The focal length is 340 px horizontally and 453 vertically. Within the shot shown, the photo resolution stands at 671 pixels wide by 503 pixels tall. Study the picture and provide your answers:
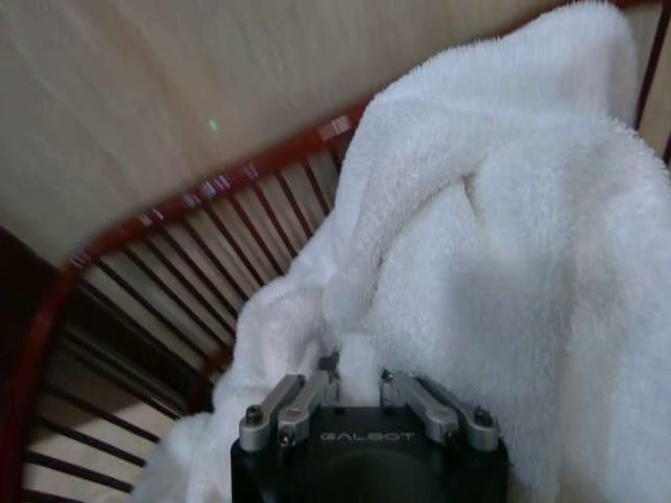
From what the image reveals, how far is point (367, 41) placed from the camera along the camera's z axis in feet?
0.739

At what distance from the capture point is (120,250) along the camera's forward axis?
0.259 meters

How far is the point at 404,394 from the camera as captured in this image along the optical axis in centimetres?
15.2

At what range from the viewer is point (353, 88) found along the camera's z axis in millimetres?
238

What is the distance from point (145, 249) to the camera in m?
0.261

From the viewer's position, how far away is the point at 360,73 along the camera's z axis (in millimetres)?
235

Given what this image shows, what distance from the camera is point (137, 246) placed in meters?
0.259

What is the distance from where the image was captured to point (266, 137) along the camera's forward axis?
0.258 meters
